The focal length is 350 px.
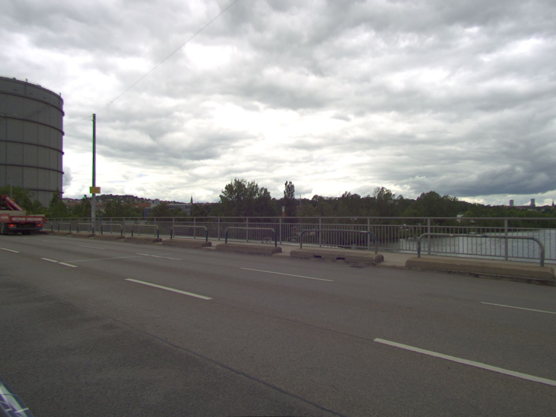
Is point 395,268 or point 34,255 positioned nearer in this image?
point 395,268

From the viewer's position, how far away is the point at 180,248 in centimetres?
1561

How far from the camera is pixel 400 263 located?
10.2 m

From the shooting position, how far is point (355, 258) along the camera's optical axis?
1096 centimetres

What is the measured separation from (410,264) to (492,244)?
3.42 metres

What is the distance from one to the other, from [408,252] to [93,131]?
30776 mm

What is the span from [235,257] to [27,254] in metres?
7.58

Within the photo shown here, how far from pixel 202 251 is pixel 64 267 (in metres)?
6.10

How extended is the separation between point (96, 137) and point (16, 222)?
983 centimetres

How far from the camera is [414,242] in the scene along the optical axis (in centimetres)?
1284

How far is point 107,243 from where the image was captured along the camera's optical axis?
19.0m

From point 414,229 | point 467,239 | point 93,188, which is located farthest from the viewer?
point 93,188

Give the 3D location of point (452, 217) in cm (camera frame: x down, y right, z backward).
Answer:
(28, 591, -1194)

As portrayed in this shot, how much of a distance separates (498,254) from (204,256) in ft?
31.8

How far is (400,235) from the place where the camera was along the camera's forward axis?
13.1m

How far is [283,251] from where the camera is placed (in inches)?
533

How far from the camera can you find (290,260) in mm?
11785

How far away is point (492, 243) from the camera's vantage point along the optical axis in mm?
11241

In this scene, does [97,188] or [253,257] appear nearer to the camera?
[253,257]

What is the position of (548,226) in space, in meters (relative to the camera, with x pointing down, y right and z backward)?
(0.52, 7.88, -10.33)

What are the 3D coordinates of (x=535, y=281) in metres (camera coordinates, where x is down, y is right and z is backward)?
(1.59, 5.72, -7.88)

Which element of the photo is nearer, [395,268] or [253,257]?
[395,268]

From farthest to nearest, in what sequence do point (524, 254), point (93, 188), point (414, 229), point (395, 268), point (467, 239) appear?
1. point (93, 188)
2. point (414, 229)
3. point (467, 239)
4. point (524, 254)
5. point (395, 268)
